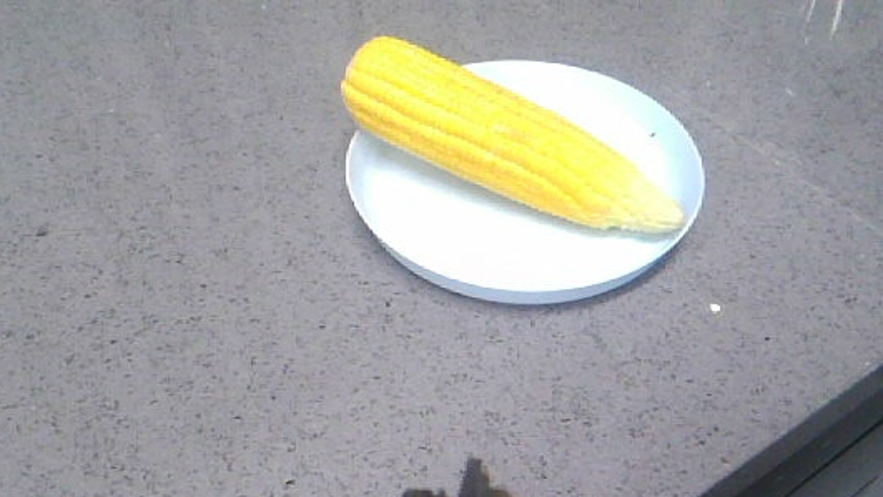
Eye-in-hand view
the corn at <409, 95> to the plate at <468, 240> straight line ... 8 cm
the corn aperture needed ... 5 cm
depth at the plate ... 41 cm
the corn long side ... 18 cm
